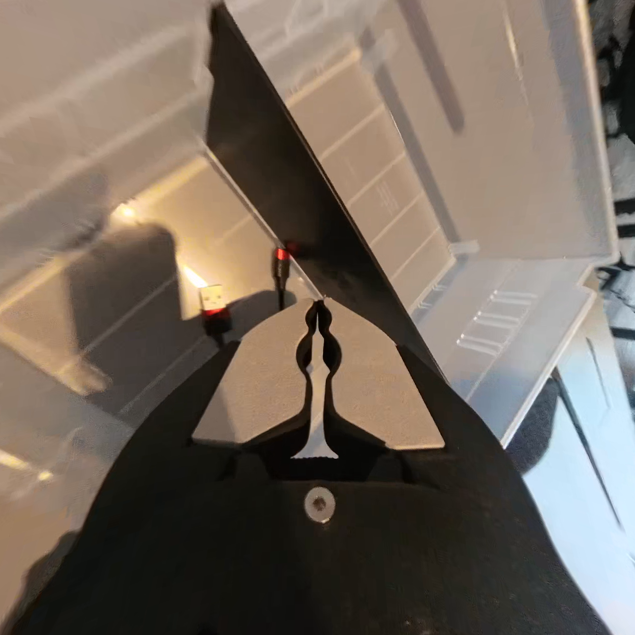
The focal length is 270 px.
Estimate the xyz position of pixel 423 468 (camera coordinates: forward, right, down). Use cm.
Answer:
(6.0, 2.4, 3.4)

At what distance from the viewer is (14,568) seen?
132mm

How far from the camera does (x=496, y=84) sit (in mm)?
150

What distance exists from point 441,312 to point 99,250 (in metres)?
0.226

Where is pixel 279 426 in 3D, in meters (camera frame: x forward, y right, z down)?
(0.068, -0.010, 0.028)

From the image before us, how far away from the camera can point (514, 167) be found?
0.172 metres

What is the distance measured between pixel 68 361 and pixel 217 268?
85 millimetres

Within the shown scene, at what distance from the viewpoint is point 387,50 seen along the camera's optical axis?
18.9cm

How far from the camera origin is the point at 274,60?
4.80 inches

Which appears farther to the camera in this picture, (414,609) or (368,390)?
(368,390)

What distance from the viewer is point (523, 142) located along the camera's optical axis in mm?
160

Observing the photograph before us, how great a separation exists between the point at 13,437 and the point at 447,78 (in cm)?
27.7

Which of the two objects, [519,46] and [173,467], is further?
[519,46]

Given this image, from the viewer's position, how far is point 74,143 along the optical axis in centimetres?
7.8

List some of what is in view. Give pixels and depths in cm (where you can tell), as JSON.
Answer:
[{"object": "glossy dark flat panel", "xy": [261, 165], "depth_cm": 11.7}, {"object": "clear plastic box", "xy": [434, 206]}]

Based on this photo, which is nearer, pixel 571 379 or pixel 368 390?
pixel 368 390

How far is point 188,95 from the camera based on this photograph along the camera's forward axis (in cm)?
9.7

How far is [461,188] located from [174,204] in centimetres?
20.7
